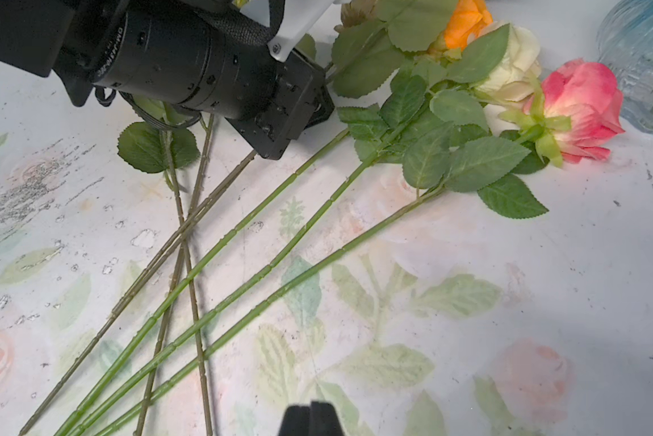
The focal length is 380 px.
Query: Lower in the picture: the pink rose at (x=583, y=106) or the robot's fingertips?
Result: the robot's fingertips
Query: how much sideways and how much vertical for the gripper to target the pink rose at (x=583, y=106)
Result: right by 20.7 centimetres, up by 2.0 centimetres
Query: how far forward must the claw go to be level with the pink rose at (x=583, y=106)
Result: 22.3 centimetres
